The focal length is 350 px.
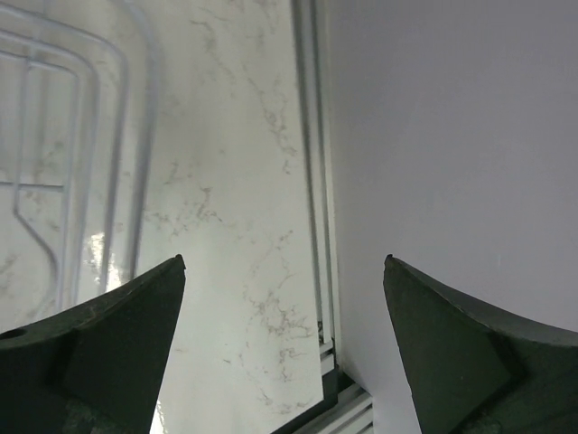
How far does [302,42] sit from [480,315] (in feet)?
0.850

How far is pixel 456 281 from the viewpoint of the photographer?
28.8 cm

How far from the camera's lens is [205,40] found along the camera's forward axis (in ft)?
0.768

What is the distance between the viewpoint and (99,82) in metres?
0.206

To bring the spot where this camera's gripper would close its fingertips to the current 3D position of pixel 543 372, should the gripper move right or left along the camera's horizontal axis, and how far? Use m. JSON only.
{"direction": "right", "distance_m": 0.044}

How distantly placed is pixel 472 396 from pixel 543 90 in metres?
0.202

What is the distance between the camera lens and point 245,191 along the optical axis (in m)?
0.274

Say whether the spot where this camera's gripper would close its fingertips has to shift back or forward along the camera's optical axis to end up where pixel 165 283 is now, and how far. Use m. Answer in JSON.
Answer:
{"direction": "back", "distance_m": 0.021}

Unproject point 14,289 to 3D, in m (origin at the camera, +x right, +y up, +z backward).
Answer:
(-0.159, -0.042, -0.203)

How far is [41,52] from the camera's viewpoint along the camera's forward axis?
188 mm

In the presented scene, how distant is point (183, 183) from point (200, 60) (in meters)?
0.084

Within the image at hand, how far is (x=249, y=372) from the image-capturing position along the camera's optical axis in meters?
0.314

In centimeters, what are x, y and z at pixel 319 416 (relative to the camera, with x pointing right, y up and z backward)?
(3.7, -22.8, -40.3)

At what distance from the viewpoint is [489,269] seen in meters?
0.262

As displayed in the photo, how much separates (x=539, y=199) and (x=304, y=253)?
0.594 ft

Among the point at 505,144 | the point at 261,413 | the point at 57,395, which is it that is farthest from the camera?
the point at 261,413

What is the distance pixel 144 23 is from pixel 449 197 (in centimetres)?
24.4

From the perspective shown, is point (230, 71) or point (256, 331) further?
point (256, 331)

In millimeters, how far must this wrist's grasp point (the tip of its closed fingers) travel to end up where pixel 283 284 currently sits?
170

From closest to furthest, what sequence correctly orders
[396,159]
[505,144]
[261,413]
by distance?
[505,144] → [396,159] → [261,413]

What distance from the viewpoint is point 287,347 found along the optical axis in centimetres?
33.4

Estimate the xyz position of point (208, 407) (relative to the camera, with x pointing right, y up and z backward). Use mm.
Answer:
(-67, -161, -297)

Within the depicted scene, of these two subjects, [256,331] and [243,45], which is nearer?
[243,45]

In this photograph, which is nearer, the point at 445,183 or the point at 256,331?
the point at 445,183

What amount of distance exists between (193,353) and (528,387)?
0.850 ft

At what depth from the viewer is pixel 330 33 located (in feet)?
1.082

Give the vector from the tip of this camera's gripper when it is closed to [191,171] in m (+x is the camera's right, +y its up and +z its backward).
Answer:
(-0.065, 0.053, -0.098)
